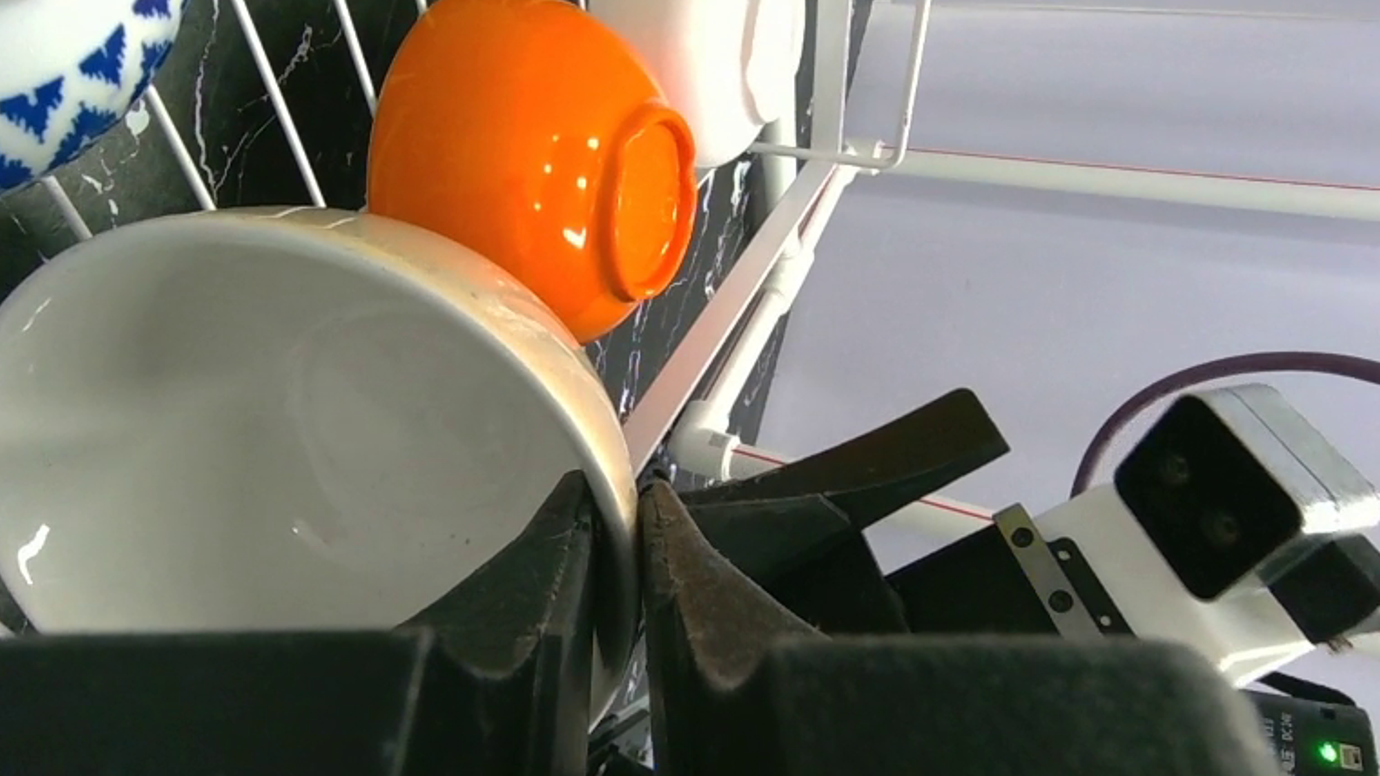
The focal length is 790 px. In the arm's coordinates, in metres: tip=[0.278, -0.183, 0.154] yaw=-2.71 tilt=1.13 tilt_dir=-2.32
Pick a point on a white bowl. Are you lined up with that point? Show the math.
White bowl: at (283, 403)
Spot straight below the gripper: (493, 448)
Gap right in the picture ≈ -0.016 m
Gap up in the picture ≈ 0.008 m
Picture right, in the arm's axes = (cos(yaw), sin(yaw)) = (cos(-2.71), sin(-2.71)) = (-0.908, -0.418)
Picture up, in the arm's axes = (-sin(yaw), cos(yaw)) = (0.418, -0.908)
Move = gap right · picture right + gap up · picture up = -0.016 · (-0.908, -0.418) + 0.008 · (0.418, -0.908) = (0.018, -0.001) m
Target = tip + move = (0.278, -0.183) + (0.018, -0.001) = (0.296, -0.184) m
Length of the move = √(0.018² + (-0.001)²) = 0.018 m
Lined up (within 0.02 m)? 0.018 < 0.02, so yes
